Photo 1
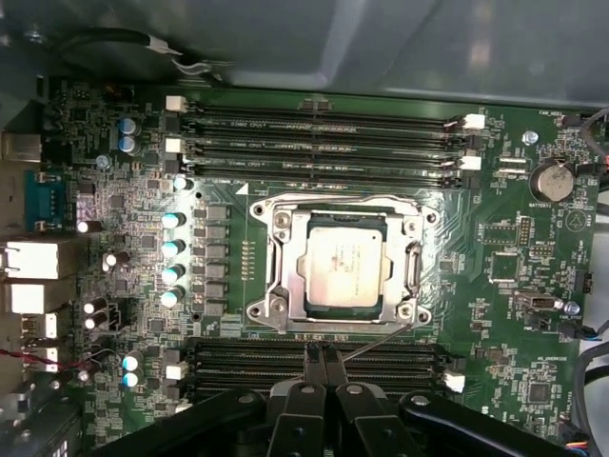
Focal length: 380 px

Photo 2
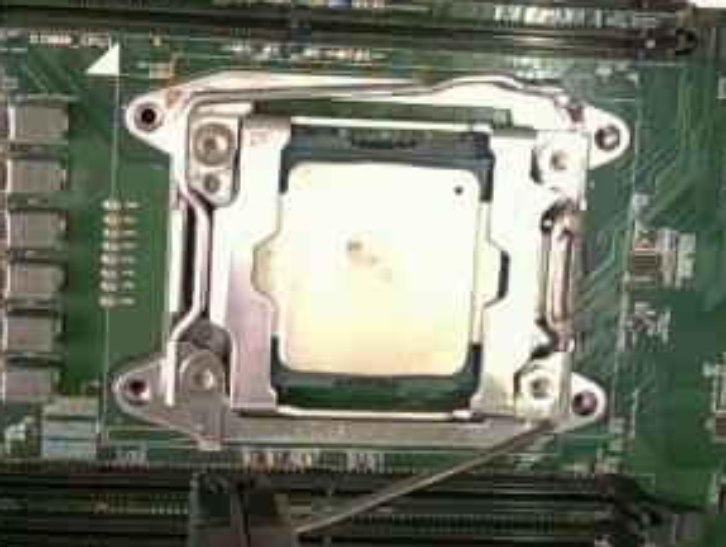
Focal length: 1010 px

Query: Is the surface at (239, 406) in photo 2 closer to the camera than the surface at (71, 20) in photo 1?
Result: No
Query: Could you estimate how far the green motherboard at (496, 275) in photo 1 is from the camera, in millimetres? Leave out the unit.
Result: 215
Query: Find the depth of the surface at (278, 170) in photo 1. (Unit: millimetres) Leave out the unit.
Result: 201
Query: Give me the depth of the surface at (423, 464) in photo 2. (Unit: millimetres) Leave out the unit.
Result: 222
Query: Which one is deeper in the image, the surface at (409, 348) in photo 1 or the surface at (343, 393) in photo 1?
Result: surface at (409, 348) in photo 1
